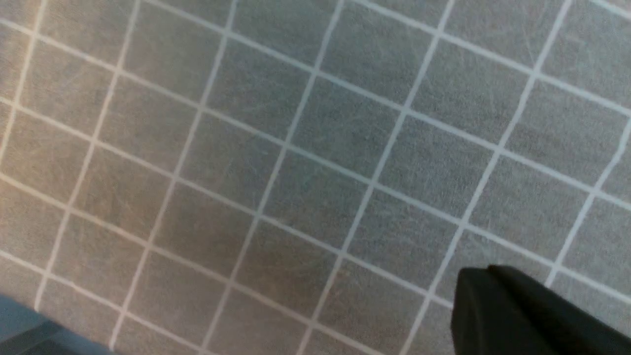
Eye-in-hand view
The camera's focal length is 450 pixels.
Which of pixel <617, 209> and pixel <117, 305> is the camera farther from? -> pixel <117, 305>
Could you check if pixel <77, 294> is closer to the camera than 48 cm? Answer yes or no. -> Yes
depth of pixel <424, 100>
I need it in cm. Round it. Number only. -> 22
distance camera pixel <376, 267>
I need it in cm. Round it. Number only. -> 23
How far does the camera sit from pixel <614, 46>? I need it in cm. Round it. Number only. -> 21
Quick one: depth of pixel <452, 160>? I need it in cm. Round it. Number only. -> 22
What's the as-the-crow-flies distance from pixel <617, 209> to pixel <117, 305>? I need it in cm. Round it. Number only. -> 26
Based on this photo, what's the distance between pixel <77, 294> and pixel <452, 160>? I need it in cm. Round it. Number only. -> 21
